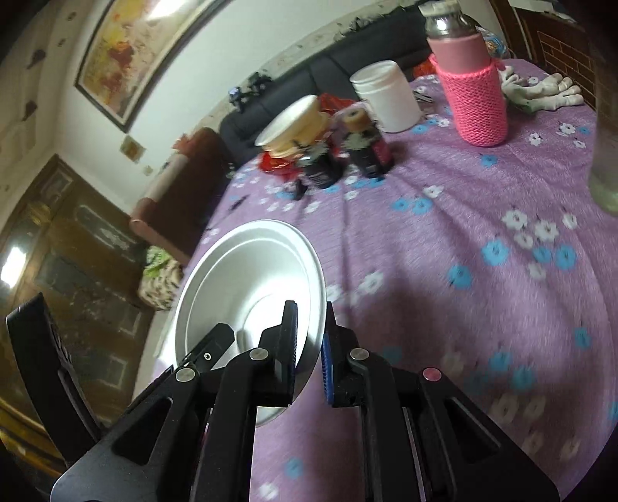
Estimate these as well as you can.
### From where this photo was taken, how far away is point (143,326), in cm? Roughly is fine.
247 centimeters

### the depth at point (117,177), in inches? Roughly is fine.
85 inches

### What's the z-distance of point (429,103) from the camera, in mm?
325 millimeters

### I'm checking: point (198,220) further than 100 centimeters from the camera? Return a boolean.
true

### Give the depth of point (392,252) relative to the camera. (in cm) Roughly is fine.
23 centimeters

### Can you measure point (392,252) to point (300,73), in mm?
1342 millimeters

